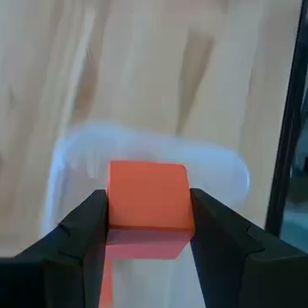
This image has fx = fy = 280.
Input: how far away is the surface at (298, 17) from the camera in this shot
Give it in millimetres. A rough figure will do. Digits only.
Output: 350
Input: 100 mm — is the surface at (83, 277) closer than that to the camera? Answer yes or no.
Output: Yes.
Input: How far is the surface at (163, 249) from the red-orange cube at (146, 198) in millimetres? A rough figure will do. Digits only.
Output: 21
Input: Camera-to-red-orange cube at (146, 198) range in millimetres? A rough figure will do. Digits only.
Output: 97
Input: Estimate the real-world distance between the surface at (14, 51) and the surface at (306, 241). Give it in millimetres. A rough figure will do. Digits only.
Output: 367
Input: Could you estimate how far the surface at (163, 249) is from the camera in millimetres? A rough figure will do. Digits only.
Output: 102
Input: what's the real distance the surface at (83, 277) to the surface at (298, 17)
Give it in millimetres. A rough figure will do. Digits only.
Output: 393
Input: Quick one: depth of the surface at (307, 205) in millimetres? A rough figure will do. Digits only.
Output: 340
